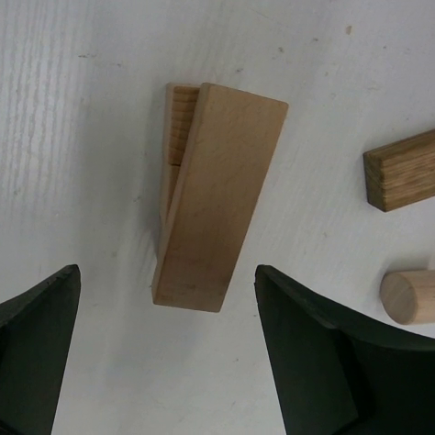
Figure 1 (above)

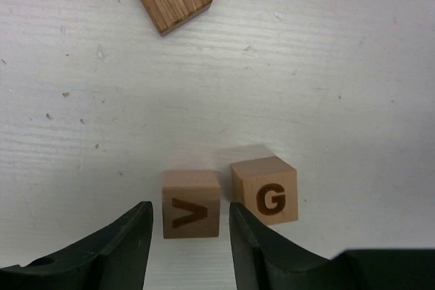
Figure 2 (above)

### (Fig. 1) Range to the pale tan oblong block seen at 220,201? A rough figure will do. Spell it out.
Five inches

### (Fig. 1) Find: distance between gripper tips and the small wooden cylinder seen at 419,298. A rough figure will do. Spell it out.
Six inches

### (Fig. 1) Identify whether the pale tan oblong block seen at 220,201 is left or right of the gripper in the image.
Right

